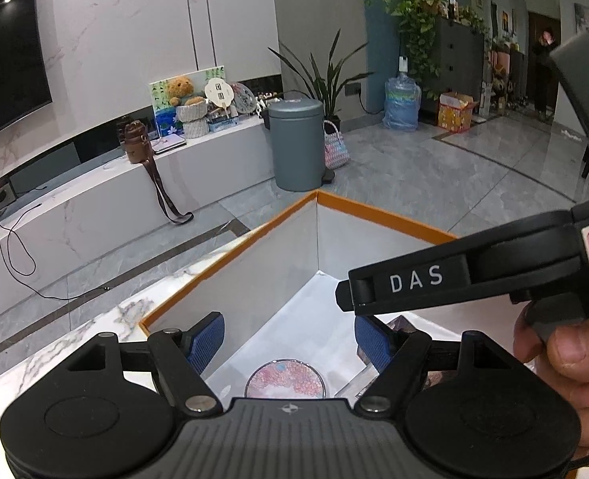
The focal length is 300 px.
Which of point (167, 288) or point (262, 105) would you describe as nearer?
point (167, 288)

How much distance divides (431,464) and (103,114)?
4.706ft

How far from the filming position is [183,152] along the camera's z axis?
1.120m

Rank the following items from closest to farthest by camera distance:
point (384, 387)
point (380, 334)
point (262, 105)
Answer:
point (384, 387), point (380, 334), point (262, 105)

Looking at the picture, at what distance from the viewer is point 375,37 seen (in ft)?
5.629

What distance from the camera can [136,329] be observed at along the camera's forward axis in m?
0.301

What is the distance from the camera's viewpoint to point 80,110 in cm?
93.9

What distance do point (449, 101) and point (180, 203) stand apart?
2053mm

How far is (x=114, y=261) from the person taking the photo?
40.72 inches

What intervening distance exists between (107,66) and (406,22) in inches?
79.40

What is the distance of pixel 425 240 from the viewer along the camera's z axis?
24.2 centimetres

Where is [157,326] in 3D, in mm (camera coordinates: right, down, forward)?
(-93, 59, 180)

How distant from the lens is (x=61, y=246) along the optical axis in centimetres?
92.2

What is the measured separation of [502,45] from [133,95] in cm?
494.6

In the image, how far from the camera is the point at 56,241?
2.954 feet

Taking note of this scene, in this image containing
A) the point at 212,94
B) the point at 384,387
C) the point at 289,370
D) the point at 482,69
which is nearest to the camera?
the point at 384,387

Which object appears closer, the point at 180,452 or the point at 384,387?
the point at 180,452

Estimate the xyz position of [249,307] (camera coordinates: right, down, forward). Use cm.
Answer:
(-4.1, 6.2, 26.6)

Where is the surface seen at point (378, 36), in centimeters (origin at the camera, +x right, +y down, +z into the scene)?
(61.1, -146.9, 172.3)

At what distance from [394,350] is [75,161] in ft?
4.850

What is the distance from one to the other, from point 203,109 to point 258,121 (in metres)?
0.265

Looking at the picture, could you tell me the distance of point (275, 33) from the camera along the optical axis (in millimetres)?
1319

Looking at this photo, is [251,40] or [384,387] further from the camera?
[251,40]
